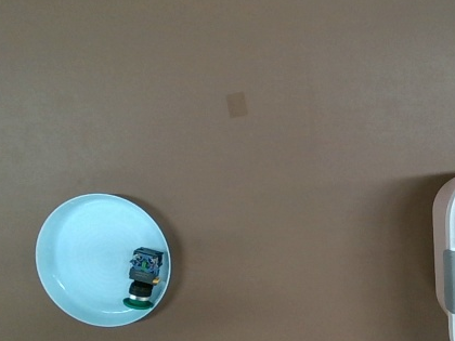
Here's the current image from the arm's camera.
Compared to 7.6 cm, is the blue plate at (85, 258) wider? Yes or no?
yes
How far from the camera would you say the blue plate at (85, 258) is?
582 mm
